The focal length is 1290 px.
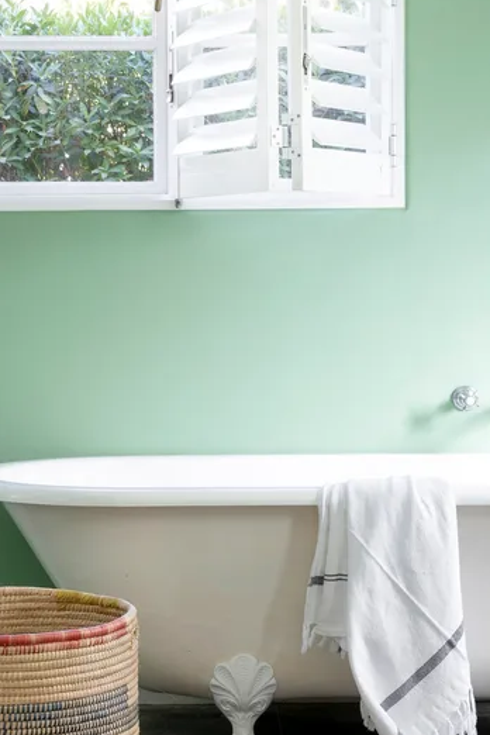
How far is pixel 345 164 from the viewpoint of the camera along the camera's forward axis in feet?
11.1

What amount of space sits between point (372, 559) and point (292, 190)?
1012 millimetres

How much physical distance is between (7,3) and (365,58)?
102 cm

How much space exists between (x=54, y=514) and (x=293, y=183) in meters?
1.04

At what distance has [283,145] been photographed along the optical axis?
3322 millimetres

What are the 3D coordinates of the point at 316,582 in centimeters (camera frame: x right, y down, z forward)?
(16, 47, 286)

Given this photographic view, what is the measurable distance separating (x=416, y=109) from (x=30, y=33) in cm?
111

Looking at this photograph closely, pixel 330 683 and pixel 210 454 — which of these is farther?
pixel 210 454

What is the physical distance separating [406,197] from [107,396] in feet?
3.31

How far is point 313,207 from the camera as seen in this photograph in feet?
11.9

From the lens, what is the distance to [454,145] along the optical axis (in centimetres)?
366

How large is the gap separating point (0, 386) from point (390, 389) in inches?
43.1

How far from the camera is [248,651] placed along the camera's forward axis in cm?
299

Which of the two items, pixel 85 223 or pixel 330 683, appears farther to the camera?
pixel 85 223

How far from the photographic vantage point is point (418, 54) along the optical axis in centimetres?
364

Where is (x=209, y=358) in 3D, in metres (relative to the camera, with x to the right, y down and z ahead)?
(-0.10, -0.03, 3.62)

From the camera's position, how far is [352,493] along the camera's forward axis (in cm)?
286

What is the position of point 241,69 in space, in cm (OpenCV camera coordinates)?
(-1, -77, 331)

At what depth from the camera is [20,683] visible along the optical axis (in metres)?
2.41

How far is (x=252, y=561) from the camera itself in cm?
293
